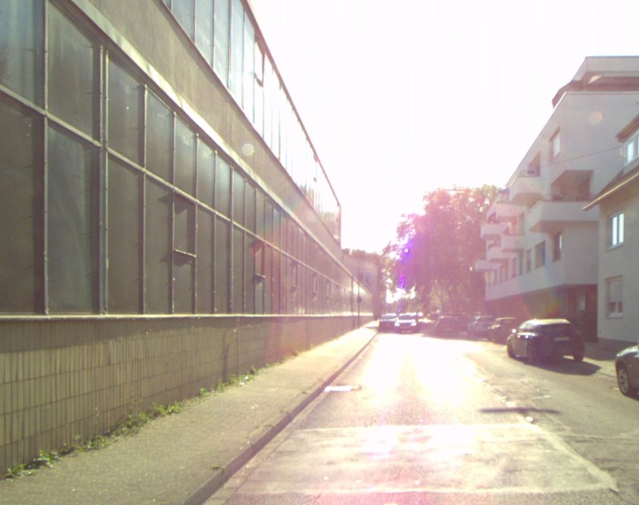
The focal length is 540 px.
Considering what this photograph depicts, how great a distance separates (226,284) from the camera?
1154cm

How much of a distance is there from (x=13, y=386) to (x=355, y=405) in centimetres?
627

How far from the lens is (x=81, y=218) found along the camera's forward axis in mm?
6529

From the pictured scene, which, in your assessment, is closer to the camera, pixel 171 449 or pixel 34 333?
pixel 34 333

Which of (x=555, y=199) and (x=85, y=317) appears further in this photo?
(x=555, y=199)

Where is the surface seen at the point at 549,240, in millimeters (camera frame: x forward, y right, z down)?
(29723, 13483, -733)

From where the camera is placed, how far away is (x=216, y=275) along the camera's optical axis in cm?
1066

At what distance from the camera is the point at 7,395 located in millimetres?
4903

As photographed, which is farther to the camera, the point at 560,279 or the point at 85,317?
the point at 560,279

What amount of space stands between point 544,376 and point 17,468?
15.7 m

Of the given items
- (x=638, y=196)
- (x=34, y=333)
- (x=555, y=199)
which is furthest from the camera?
(x=555, y=199)

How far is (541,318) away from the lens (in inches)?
1511

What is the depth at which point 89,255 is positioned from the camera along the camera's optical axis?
21.5 ft

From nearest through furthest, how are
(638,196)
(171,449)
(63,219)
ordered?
(63,219)
(171,449)
(638,196)

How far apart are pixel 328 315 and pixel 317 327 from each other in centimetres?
491

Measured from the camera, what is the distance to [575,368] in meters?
16.2

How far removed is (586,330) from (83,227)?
1026 inches

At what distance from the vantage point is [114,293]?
7036 mm

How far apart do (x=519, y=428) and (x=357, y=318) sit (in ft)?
131

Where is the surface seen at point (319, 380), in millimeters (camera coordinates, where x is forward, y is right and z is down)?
(12948, 102, 3124)

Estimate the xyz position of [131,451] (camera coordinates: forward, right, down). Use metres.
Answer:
(6.37, -2.10, 2.32)

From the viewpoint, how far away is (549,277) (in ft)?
98.9

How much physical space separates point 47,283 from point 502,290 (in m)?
47.2
